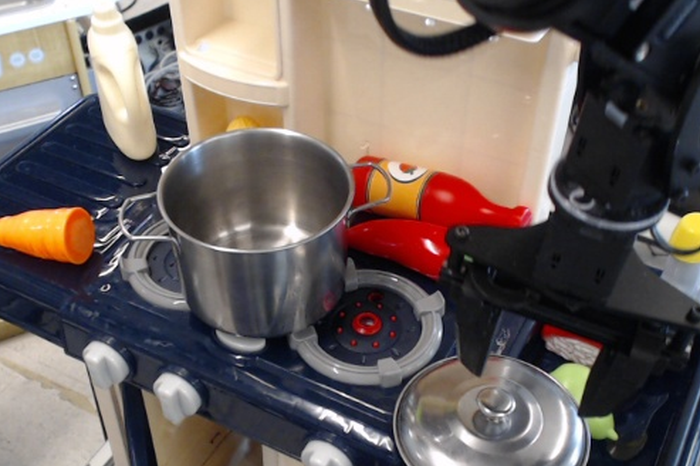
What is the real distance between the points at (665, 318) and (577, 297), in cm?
3.3
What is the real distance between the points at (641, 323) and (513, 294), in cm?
4.9
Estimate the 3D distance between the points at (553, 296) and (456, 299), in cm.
3.9
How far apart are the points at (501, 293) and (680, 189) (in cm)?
8.9
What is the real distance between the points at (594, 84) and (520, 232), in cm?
8.0
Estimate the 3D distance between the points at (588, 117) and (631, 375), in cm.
11.1
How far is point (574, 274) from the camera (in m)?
0.31
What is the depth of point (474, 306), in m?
0.34
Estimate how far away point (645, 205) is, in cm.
28.6
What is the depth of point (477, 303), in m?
0.34
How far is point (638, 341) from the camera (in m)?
0.33
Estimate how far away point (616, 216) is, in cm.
28.1
